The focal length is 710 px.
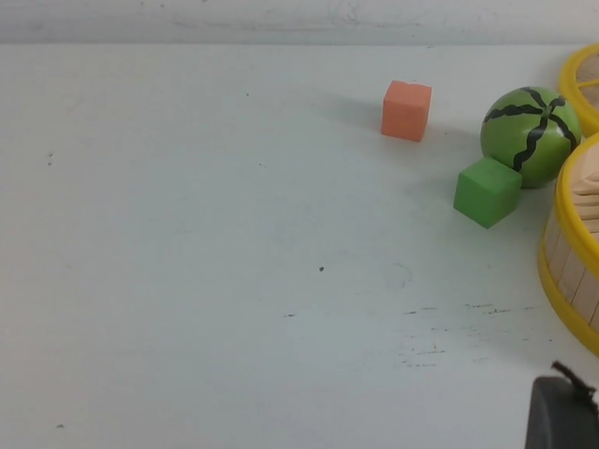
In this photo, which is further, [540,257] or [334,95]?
[334,95]

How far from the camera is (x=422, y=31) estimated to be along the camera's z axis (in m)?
0.76

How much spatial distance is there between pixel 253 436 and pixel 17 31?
21.26 inches

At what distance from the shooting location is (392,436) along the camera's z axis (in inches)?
14.98

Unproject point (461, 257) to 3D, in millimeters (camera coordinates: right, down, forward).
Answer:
(114, 23, 494)

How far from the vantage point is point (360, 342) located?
432 mm

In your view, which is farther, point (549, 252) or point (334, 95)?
point (334, 95)

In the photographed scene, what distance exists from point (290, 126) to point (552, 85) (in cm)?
27.1

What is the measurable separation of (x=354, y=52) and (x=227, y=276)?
0.35 meters

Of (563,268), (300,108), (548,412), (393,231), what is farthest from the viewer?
(300,108)

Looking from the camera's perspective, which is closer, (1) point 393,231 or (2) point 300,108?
(1) point 393,231

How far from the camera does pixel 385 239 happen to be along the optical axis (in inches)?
19.95

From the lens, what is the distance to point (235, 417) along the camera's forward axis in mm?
391

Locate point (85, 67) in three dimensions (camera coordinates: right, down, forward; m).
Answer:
(-0.200, -0.148, 0.699)

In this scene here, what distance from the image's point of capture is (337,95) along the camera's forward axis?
66.7 centimetres

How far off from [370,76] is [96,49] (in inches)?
10.62

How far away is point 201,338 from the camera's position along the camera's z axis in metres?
0.43

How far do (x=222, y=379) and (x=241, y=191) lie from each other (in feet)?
0.59

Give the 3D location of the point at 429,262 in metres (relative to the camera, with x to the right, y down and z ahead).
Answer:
(0.091, 0.027, 0.488)

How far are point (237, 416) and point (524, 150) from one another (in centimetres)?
28.3

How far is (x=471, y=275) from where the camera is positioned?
1.569 ft

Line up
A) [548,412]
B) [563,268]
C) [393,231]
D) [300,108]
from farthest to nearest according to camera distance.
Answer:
[300,108] → [393,231] → [563,268] → [548,412]

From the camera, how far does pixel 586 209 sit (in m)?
0.47
